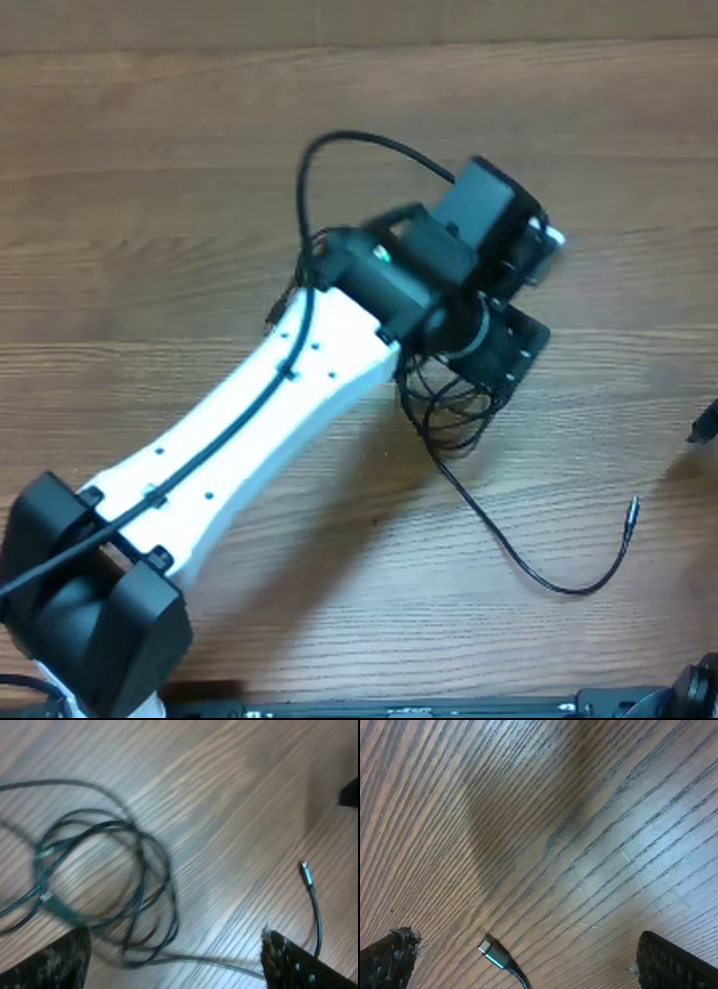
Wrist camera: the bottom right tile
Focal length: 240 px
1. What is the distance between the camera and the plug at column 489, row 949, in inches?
That's 7.2 inches.
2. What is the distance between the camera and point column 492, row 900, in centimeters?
Maybe 16.1 centimeters.
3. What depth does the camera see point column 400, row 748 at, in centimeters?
It's 11.6 centimeters away.
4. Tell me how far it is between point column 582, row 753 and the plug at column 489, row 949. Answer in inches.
Best guess: 5.9 inches.
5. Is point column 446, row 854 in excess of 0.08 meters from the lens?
yes
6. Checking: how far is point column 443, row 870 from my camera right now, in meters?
Somewhere near 0.152 meters.
